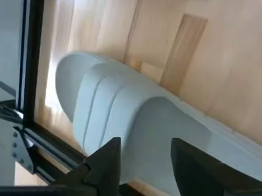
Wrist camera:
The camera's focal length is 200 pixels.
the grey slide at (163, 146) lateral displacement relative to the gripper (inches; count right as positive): +0.9
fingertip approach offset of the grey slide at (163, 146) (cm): 7.4
